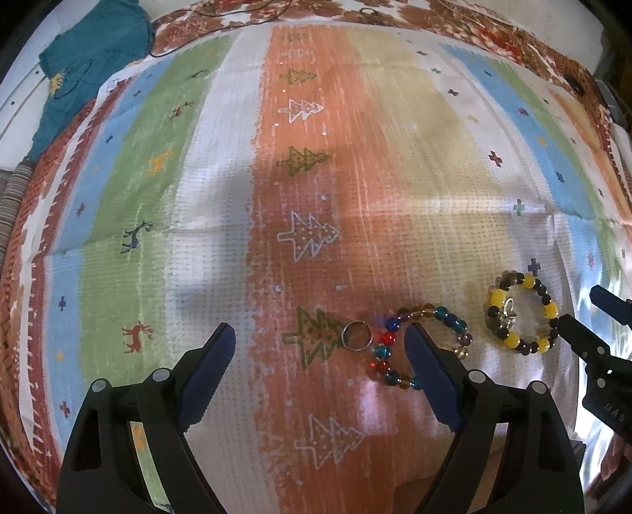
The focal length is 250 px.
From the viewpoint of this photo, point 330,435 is 0.120m away.
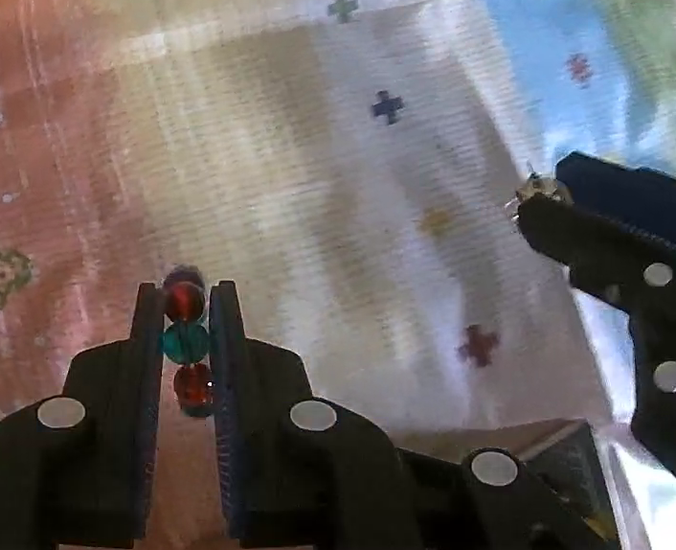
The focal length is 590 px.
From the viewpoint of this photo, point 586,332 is 0.268m away.
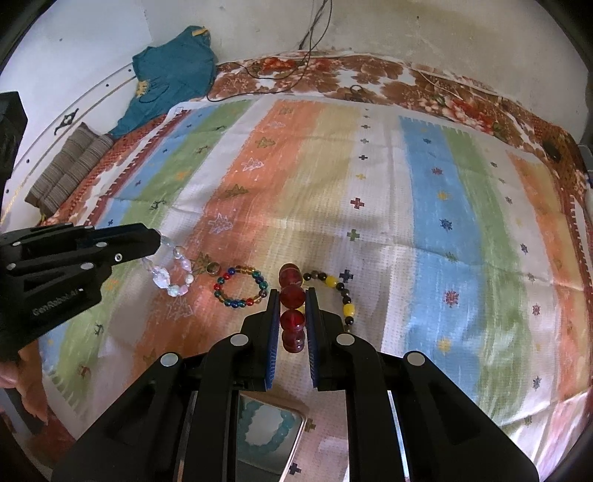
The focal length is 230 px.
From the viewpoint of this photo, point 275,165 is 0.379m away.
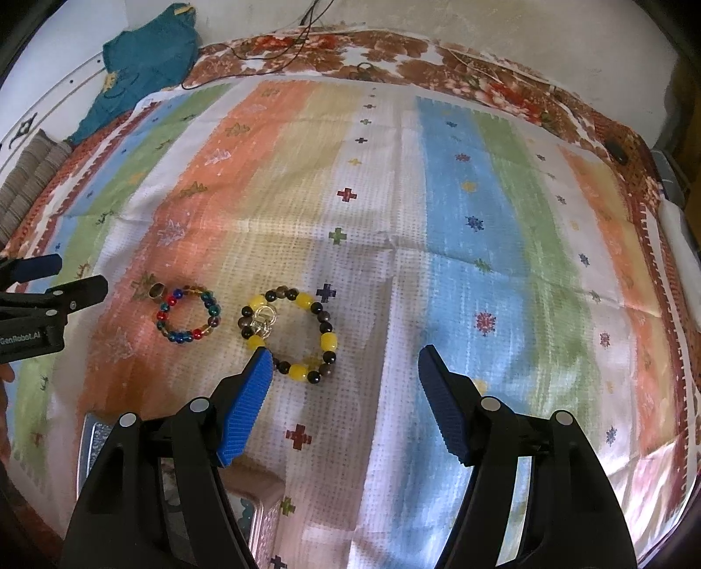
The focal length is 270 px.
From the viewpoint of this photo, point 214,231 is 0.248m away.
